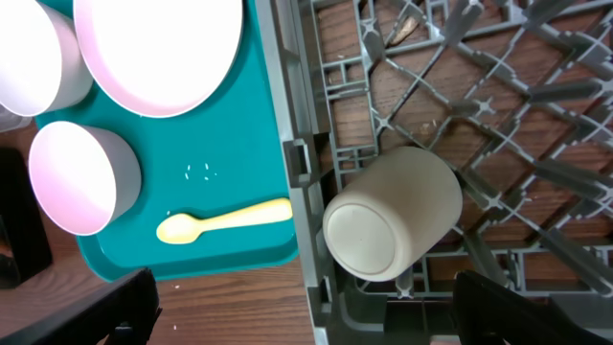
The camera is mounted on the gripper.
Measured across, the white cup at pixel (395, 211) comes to 5.6 cm.
